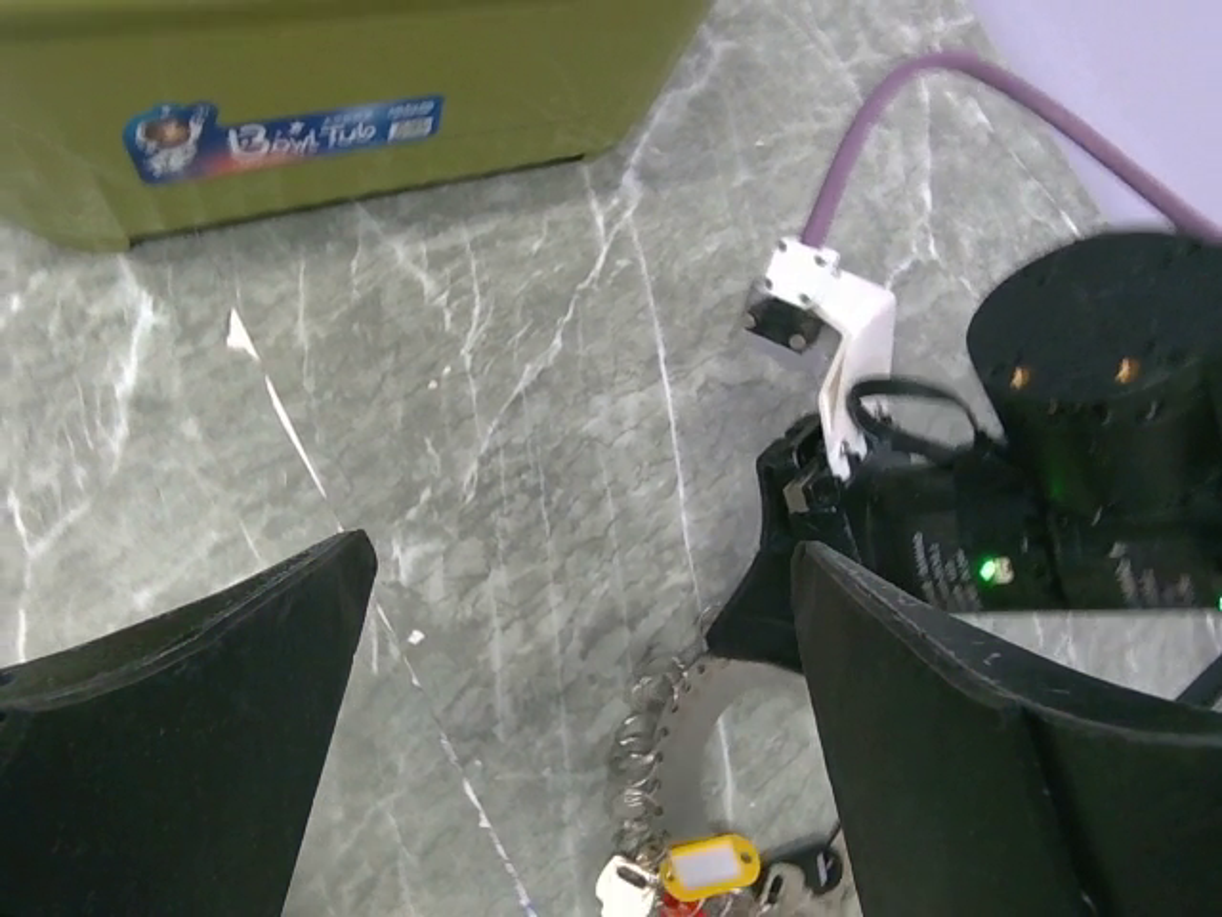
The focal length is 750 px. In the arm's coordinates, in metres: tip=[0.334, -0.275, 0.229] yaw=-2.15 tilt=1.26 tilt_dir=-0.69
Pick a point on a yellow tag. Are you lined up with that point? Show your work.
Yellow tag: pixel (705, 862)
Going straight down, the gripper lands at: (450, 656)
Error right in the image ~ 0.117 m
Error up in the image ~ -0.085 m
Image right, in the arm's axes = (cos(yaw), sin(yaw)) = (cos(-2.15), sin(-2.15)) = (-0.547, -0.837)
Image up, in the arm's axes = (-sin(yaw), cos(yaw)) = (0.837, -0.547)
Move = error right * image right + error up * image up = 0.117 * (-0.547, -0.837) + (-0.085) * (0.837, -0.547) = (-0.135, -0.051) m
Target = tip + move = (0.334, -0.275) + (-0.135, -0.051) = (0.199, -0.326) m
Distance to move = sqrt((-0.135)**2 + (-0.051)**2) = 0.144 m
Lined up (within 0.02 m)? 0.144 >= 0.02, so no
